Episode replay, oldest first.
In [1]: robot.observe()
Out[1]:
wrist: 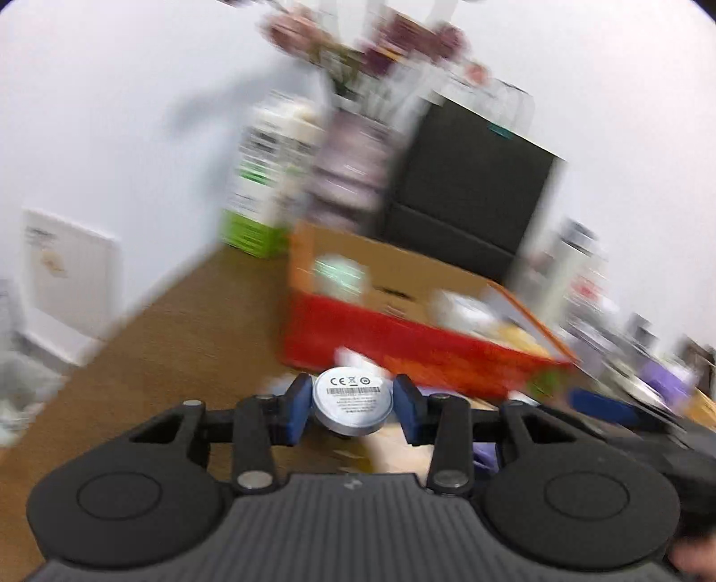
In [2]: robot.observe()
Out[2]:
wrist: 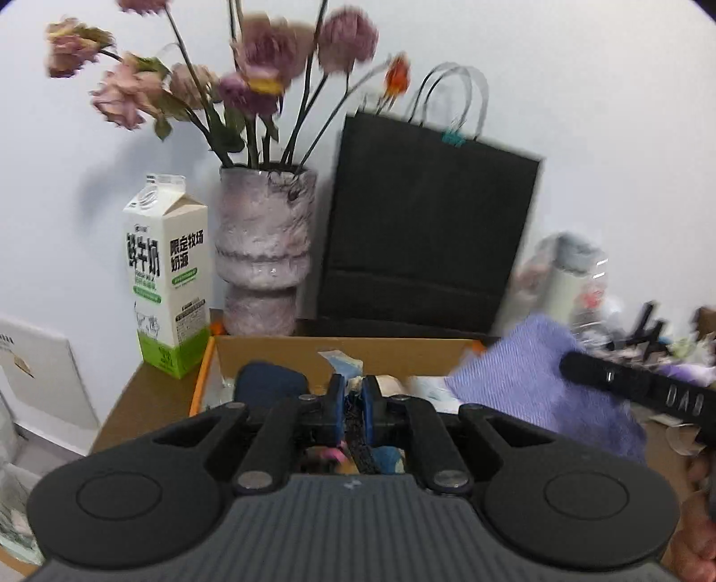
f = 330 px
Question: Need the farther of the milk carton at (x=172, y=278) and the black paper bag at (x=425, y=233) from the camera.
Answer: The black paper bag.

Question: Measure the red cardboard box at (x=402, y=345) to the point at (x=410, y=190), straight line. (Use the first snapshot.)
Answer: 321 mm.

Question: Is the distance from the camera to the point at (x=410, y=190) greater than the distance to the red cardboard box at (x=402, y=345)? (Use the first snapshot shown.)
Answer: Yes.

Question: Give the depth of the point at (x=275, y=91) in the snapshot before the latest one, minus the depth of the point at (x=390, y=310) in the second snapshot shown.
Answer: 92 mm.

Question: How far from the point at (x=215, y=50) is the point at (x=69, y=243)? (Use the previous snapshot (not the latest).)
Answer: 612 mm.

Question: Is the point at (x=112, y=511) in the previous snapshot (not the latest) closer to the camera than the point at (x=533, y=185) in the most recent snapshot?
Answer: Yes.

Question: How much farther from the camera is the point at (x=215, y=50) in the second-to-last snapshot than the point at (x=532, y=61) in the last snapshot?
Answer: 107 mm.

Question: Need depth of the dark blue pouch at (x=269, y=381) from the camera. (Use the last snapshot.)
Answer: 296 mm.

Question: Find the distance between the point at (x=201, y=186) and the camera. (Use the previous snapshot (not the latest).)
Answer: 607 mm.

